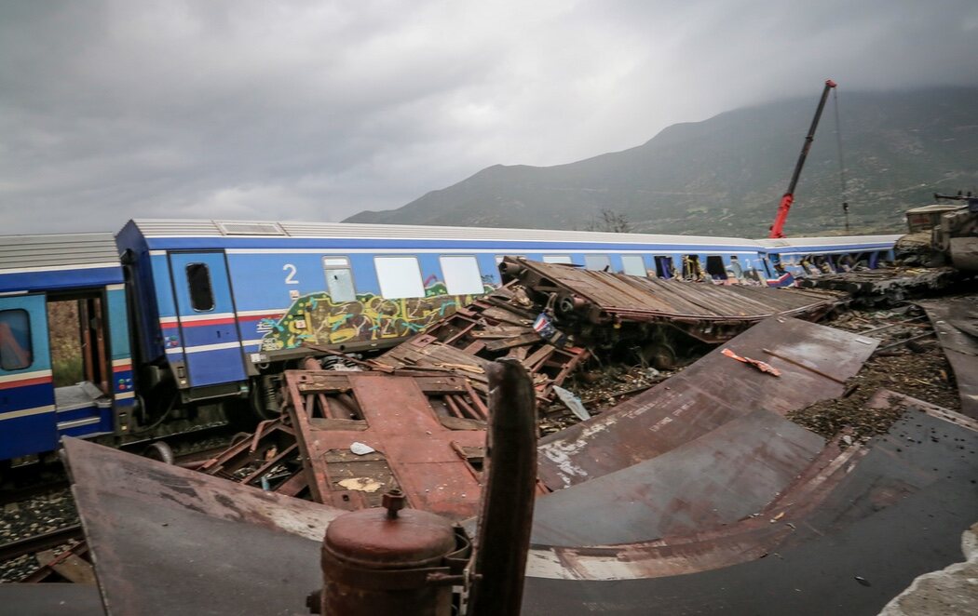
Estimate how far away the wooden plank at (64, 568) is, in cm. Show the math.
Edge pixels: (39, 553), (95, 581)
Real span ~ 42.6 cm
Apparent span = sqrt((95 - 39)**2 + (581 - 553)**2) = 63 px
Focal length ~ 530 px
Distance = focal length * real span / apparent span = 530 * 42.6 / 63 = 358.4 cm
